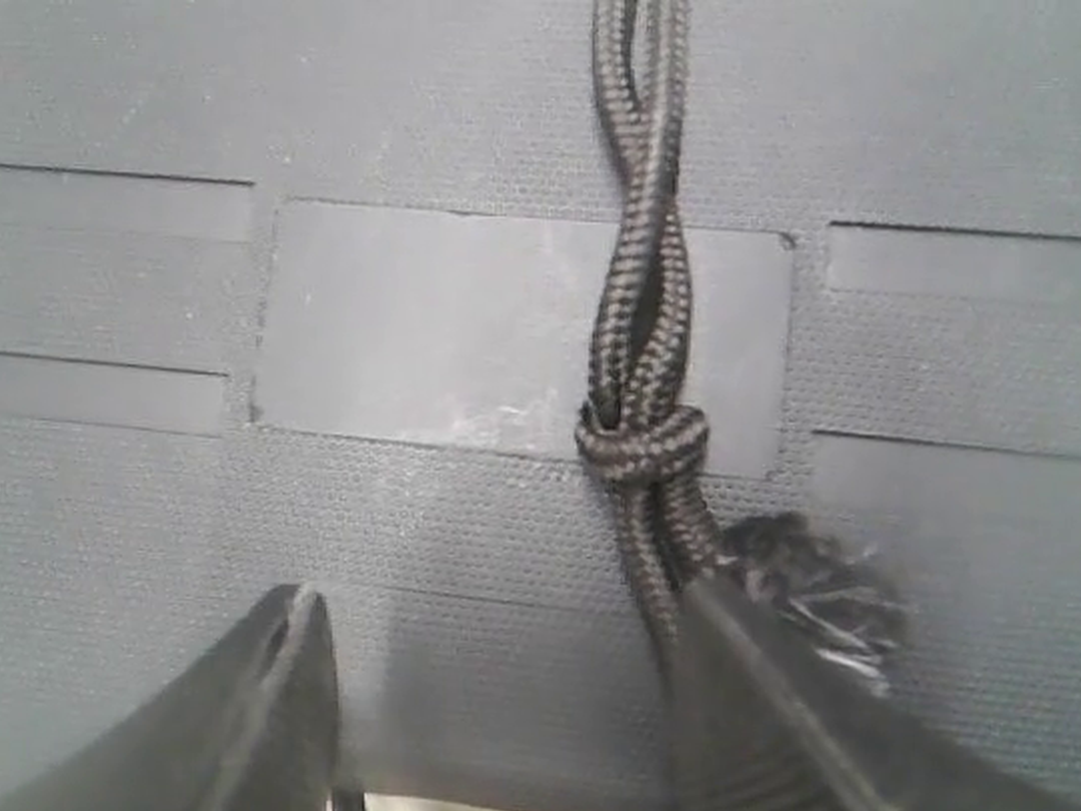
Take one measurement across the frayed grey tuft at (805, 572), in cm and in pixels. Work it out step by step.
Physical size: about 3.2 cm
Edges: (738, 520), (899, 645)
Size in pixels = sqrt((899 - 738)^2 + (645 - 520)^2) = 204 px
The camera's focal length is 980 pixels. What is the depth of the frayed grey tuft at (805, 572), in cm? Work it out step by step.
Distance = focal length * physical size / size in pixels = 980 * 3.2 / 204 = 15.4 cm
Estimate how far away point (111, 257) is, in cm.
18.8
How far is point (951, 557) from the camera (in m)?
0.163
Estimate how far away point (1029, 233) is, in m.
0.168
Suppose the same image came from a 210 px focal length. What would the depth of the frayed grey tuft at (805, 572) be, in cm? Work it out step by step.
Distance = focal length * physical size / size in pixels = 210 * 3.2 / 204 = 3.3 cm
